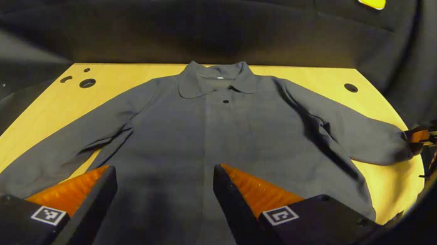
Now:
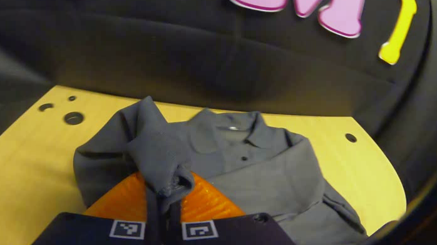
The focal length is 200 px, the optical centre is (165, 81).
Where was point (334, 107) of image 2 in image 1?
[331, 58]
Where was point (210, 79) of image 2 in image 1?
[190, 36]
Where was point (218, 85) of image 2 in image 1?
[199, 41]
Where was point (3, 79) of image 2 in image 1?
[30, 65]
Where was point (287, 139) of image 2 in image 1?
[276, 85]
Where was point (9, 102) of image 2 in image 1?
[37, 83]
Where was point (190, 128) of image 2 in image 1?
[180, 79]
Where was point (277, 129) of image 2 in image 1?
[264, 77]
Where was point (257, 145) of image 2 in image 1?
[241, 91]
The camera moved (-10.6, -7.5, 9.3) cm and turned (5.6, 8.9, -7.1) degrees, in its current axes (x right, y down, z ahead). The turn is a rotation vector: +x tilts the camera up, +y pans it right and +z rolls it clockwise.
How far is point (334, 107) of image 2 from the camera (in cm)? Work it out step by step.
Match in image 1: (331, 58)
Lens distortion: too large to triangulate
Depth ~ 48.1 cm
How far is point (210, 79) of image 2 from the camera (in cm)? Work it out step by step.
Match in image 1: (190, 36)
Lens distortion: too large to triangulate
Depth ~ 45.1 cm
